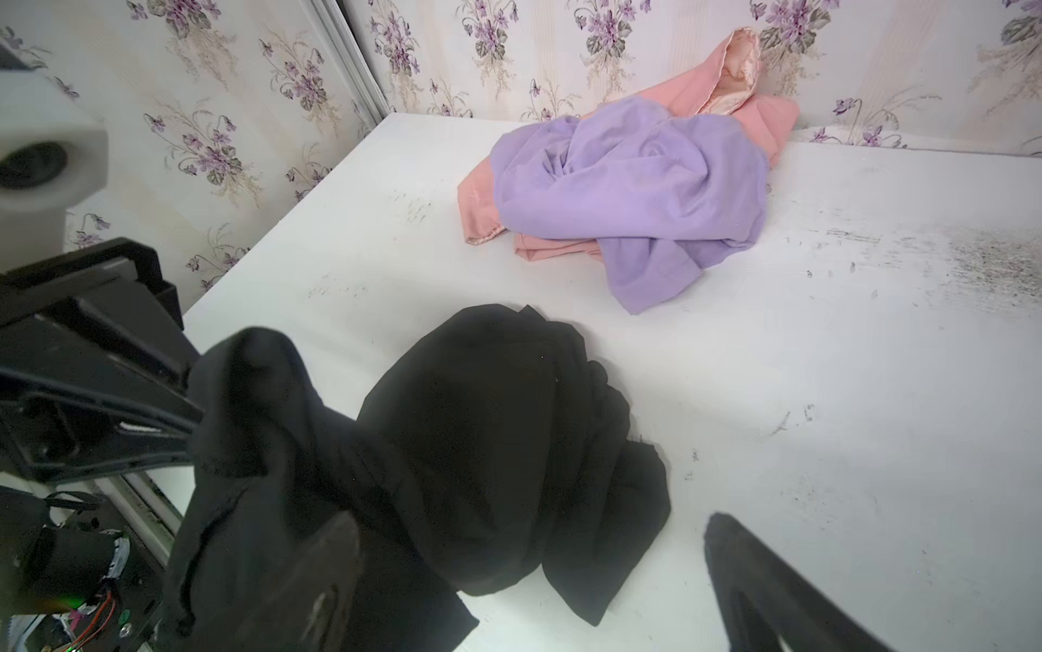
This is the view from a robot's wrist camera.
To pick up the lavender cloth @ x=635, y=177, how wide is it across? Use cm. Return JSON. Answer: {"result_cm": 26.1}
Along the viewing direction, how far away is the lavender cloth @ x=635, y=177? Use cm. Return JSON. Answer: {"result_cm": 36.6}
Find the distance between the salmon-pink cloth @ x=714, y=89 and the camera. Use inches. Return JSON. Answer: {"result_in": 17.4}
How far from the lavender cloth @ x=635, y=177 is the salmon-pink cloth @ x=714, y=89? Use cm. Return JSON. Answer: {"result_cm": 19.1}
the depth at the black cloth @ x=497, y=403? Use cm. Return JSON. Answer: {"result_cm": 28.5}
